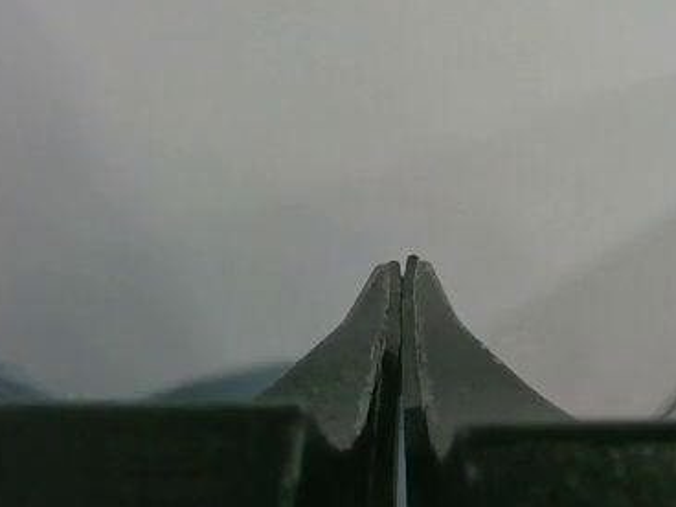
Which is more close to camera, the point at (614, 360) or the point at (408, 340)?
Answer:
point at (408, 340)
Which is more close to camera, the point at (550, 202) or the point at (311, 87)?
Answer:
point at (311, 87)
Which is more close to camera, the point at (131, 190) or the point at (85, 375)?
Answer:
point at (131, 190)
Using depth, how far is the point at (614, 360) from the point at (408, 340)? In centimeters, please.
Answer:
83.5
I'd like to know the distance between the point at (550, 202) and the point at (311, 87). In centimeters, please.
Answer:
26.9
What's the camera depth reading for the point at (324, 221)? In centimeters, please.
Answer:
58.4
Could you tell me how far apart the point at (324, 221) and the point at (85, 375) really are? In centimeters, please.
Answer:
23.4
